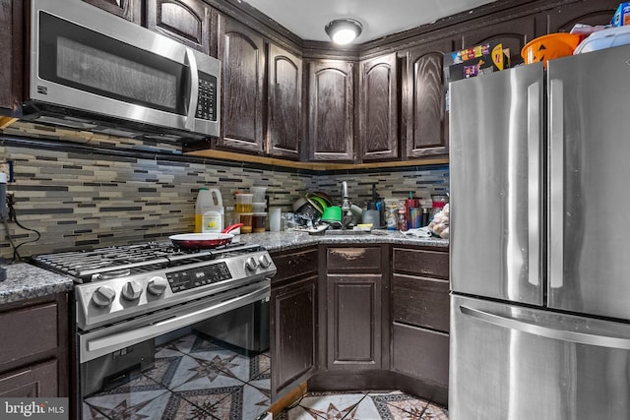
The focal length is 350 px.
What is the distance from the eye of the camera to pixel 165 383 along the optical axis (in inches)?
47.7

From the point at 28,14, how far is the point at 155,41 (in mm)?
429

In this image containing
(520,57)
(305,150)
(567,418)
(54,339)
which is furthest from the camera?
(305,150)

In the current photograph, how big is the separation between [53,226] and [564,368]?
212cm

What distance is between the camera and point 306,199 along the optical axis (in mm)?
2656

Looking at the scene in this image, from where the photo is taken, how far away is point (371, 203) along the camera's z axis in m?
2.68

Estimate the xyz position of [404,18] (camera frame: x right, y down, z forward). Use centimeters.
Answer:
(55, -119, 217)

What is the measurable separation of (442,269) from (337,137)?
1152 millimetres

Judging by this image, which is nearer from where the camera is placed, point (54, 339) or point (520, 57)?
point (54, 339)

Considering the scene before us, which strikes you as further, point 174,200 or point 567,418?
point 174,200

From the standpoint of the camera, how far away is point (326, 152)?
96.7 inches

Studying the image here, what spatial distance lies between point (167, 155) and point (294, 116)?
0.86 metres

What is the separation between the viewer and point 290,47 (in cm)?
234

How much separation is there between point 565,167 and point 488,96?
409mm

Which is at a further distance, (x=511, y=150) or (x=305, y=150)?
(x=305, y=150)

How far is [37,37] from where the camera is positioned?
1.17m

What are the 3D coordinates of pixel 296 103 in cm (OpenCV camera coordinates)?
(-12, -72, 236)

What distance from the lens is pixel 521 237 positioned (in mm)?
1361

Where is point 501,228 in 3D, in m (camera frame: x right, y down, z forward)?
(0.75, 0.08, 1.41)

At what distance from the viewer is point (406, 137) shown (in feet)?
7.63

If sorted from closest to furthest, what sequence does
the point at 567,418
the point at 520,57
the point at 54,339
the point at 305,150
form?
1. the point at 54,339
2. the point at 567,418
3. the point at 520,57
4. the point at 305,150

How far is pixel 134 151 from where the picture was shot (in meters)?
1.79

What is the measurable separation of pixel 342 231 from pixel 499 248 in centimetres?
102
